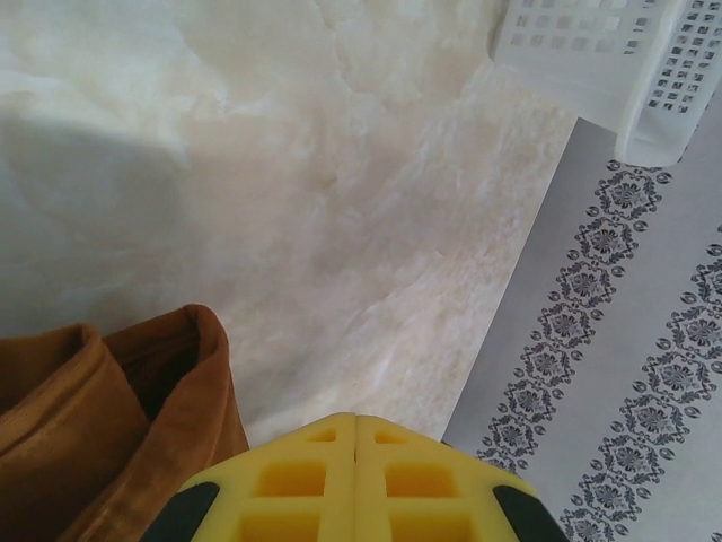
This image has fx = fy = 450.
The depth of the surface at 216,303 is 20 cm.
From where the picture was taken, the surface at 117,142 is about 14 cm away.
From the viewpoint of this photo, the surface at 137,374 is 17 cm away.
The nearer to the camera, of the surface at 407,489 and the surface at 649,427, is the surface at 407,489.
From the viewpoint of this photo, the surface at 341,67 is 20 cm away.
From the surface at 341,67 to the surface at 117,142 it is 11 cm.
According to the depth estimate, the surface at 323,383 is 31 cm from the camera.
